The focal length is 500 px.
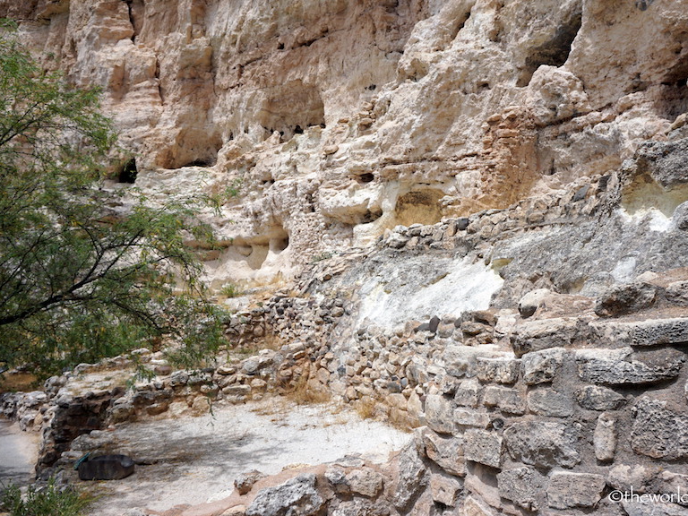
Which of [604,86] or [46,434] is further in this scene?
[604,86]

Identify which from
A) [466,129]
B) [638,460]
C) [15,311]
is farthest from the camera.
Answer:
[466,129]

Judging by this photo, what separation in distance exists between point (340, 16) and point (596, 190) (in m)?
14.5

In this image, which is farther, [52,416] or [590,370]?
[52,416]

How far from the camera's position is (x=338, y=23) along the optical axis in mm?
17369

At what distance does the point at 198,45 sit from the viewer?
69.9 ft

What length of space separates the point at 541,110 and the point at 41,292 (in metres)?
9.14

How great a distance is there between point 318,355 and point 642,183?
5.42 meters

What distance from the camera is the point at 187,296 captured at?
6.38 meters

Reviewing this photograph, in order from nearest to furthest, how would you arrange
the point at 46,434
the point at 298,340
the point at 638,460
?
the point at 638,460
the point at 46,434
the point at 298,340

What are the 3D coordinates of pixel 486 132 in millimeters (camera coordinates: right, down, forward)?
(3066, -2694, 10456)

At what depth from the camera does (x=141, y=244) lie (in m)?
5.61

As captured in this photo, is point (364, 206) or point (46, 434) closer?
point (46, 434)

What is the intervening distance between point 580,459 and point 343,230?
1181 cm

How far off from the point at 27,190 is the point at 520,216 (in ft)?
18.2

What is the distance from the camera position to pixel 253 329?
389 inches

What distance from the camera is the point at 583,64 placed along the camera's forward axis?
957 cm

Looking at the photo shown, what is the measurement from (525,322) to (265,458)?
3.56 metres

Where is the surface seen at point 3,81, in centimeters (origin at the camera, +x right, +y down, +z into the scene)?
(-329, -171, 508)

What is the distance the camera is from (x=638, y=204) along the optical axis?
165 inches

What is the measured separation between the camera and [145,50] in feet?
75.8

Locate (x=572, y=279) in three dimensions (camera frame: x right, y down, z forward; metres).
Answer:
(2.09, 0.19, 4.40)

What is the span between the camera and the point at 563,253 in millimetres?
4869
